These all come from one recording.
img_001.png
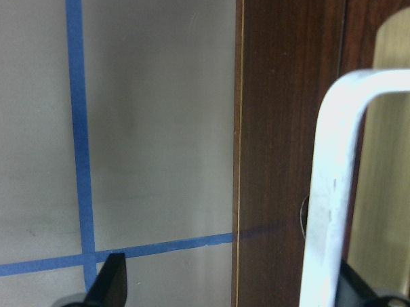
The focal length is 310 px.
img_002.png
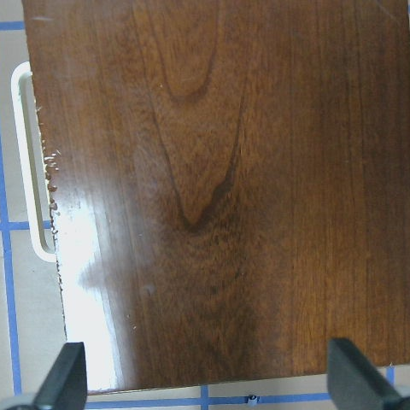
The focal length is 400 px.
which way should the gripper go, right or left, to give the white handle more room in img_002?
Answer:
right
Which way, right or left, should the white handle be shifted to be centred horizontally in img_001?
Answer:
left
